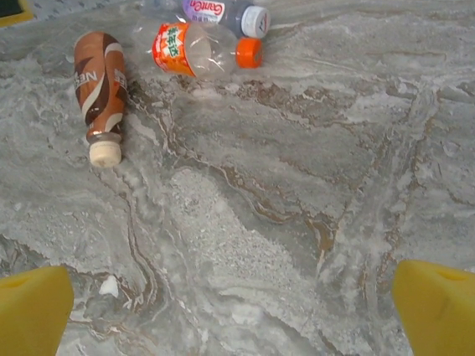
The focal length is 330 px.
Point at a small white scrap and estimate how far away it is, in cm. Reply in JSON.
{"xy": [108, 287], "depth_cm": 30.0}
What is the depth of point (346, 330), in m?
0.224
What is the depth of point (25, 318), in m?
0.075
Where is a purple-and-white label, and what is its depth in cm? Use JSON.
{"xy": [211, 9], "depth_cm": 35.3}
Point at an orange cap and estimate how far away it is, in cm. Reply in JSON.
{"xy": [249, 53], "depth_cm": 32.2}
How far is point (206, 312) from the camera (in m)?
0.261
